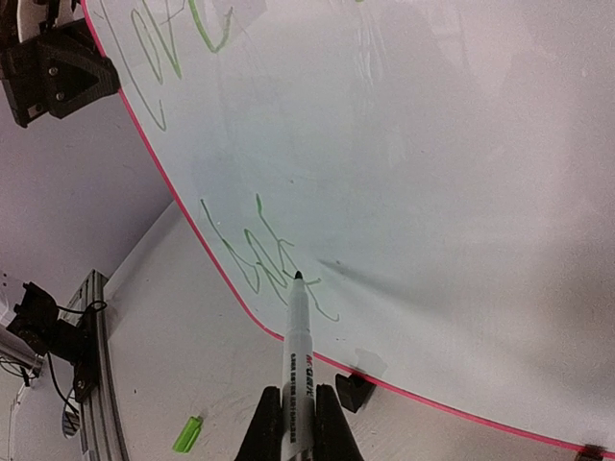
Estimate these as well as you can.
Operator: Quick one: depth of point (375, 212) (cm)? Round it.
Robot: roughly 11 cm
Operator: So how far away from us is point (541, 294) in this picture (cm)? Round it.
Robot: roughly 8 cm
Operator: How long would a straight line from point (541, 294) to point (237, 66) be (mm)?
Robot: roughly 129 mm
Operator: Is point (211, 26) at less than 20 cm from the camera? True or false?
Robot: true
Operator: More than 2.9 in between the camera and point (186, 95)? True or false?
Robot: true
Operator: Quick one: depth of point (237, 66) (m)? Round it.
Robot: roughly 0.11 m
